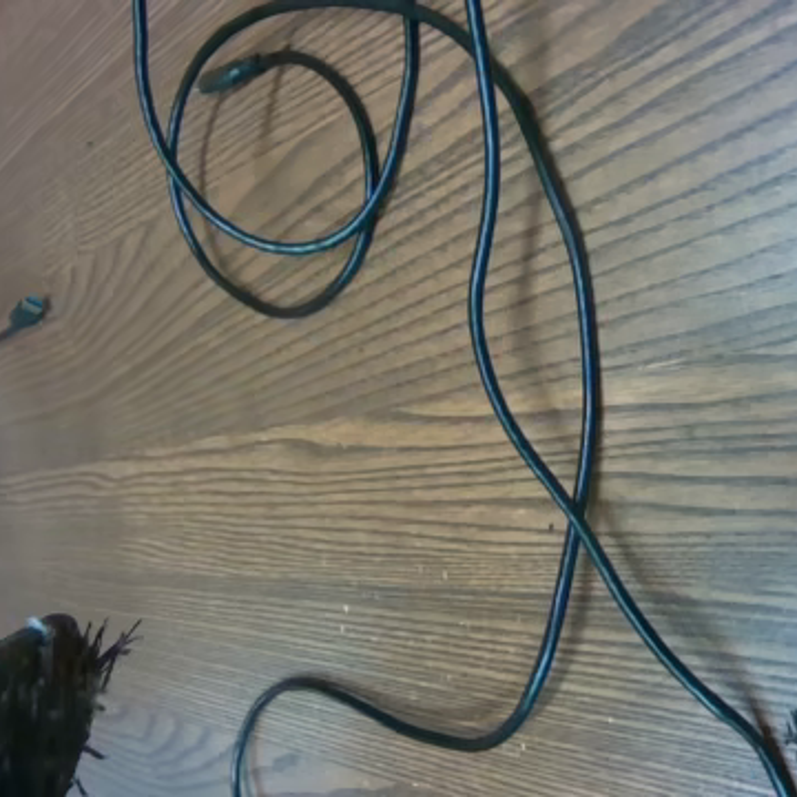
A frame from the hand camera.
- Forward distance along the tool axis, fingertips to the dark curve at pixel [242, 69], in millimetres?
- approx. 275 mm
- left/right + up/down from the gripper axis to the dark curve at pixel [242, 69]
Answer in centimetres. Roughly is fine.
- 10 cm left, 7 cm up
